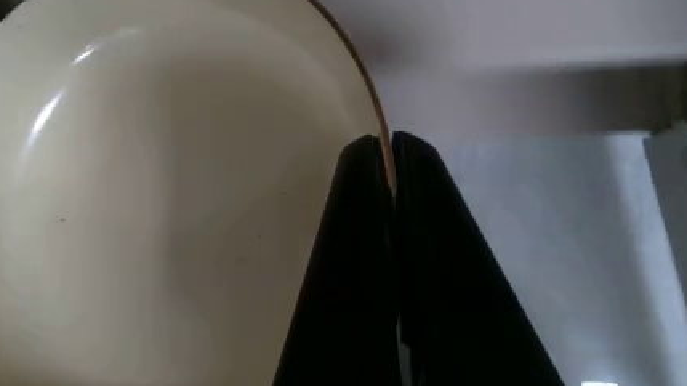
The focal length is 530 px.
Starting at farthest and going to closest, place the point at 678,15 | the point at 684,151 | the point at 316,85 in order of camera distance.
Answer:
the point at 684,151, the point at 678,15, the point at 316,85

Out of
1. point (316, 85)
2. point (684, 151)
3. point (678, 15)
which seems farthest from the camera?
point (684, 151)

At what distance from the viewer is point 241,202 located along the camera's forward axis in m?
0.163

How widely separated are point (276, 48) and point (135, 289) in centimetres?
8.8

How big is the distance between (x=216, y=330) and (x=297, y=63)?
0.280 feet

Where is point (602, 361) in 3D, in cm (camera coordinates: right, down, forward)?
(29.2, 18.9, 59.3)

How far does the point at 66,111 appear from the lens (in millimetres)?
171

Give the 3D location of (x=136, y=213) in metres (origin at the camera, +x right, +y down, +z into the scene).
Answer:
(-0.066, 0.007, 0.170)

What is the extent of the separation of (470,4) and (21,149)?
8.28 inches

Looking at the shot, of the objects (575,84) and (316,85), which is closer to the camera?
(316,85)

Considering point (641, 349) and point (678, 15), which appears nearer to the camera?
point (678, 15)

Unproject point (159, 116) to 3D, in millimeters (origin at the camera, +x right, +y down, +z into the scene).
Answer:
(-58, -25, 167)

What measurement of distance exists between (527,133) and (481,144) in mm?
45

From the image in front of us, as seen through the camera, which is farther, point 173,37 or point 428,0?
point 428,0

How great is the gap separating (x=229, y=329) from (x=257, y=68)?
0.263 ft

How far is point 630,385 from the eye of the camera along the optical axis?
0.585m

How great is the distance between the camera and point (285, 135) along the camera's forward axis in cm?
15.7

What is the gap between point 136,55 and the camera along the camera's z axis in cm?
16.5

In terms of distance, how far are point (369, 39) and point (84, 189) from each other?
0.543 ft

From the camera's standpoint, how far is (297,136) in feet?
0.510

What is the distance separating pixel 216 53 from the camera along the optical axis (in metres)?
0.159

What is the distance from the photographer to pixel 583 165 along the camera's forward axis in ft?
1.622

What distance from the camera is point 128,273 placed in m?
0.170
